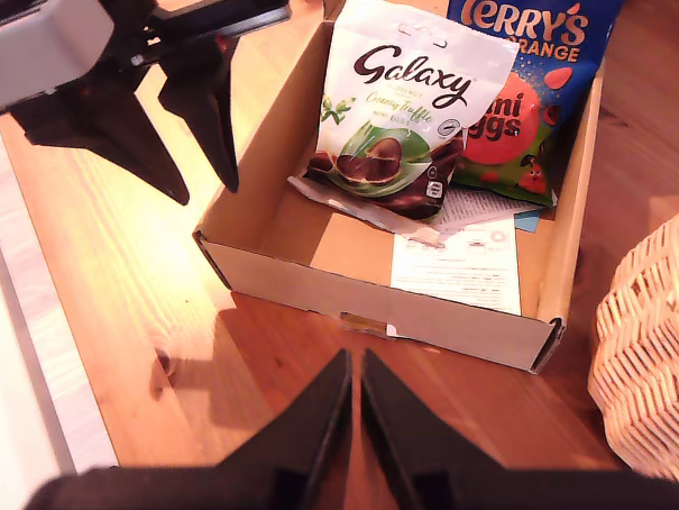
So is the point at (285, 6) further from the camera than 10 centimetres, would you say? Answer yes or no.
Yes.
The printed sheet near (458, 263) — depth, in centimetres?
About 32.8 centimetres.
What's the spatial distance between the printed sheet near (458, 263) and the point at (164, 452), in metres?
About 0.208 metres.
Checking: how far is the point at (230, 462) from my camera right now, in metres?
About 0.078 metres.
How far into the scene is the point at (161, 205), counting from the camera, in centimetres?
About 38.3 centimetres.
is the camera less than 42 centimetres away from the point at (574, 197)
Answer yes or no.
Yes.
